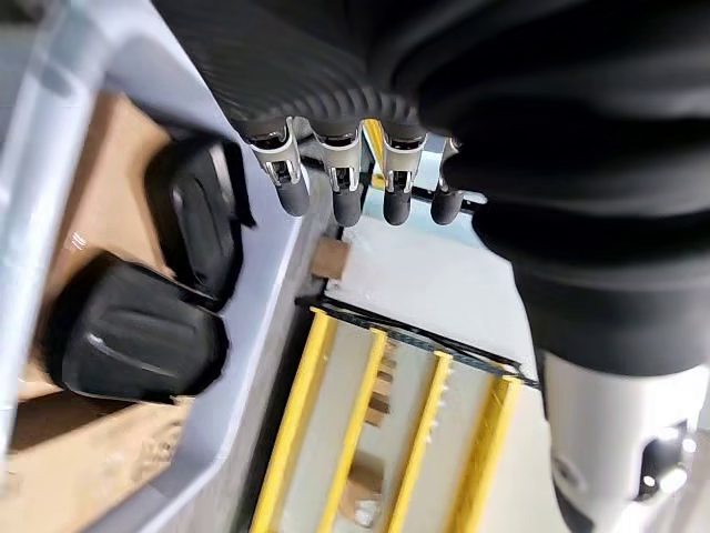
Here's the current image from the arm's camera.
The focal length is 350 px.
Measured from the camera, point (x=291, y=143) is 0.130 m away.
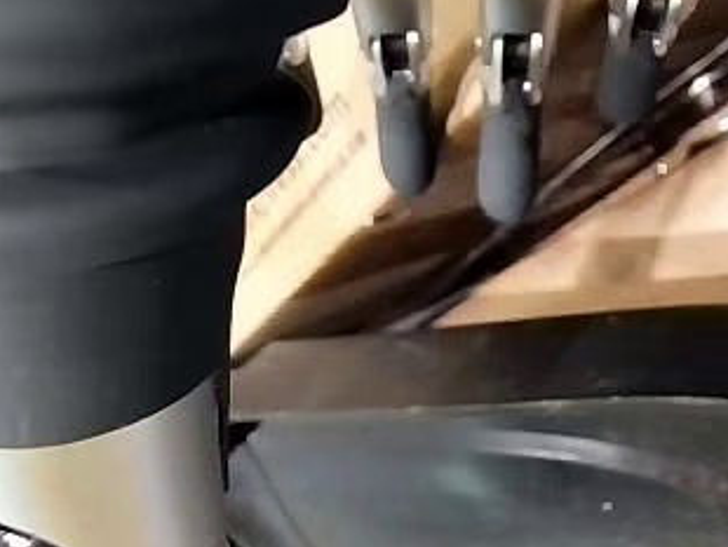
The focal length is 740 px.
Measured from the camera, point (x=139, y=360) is 0.070 m away.
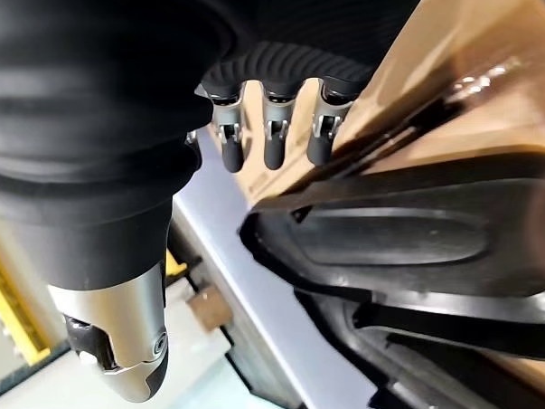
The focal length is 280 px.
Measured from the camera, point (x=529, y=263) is 0.167 m away.
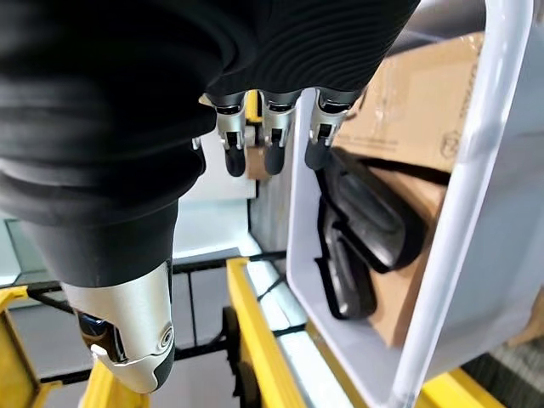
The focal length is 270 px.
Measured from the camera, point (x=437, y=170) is 0.327 m away.
